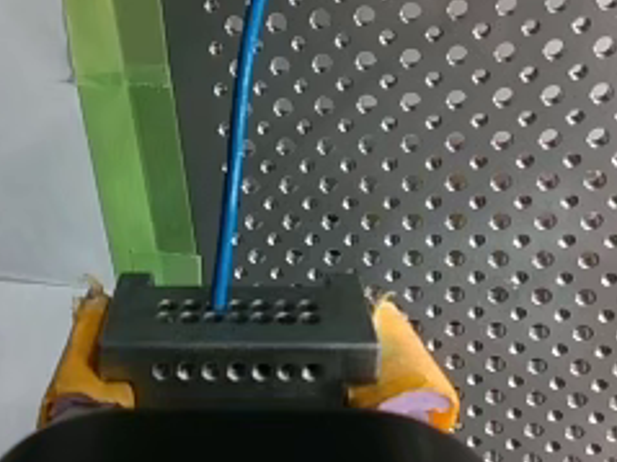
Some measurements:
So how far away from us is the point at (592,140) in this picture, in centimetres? 37 cm.
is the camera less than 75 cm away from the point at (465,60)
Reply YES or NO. YES.
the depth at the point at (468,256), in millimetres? 394 mm.
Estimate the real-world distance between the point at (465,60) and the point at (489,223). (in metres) 0.08 m.
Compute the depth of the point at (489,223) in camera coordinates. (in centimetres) 39 cm.
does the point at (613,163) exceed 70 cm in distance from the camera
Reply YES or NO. NO.
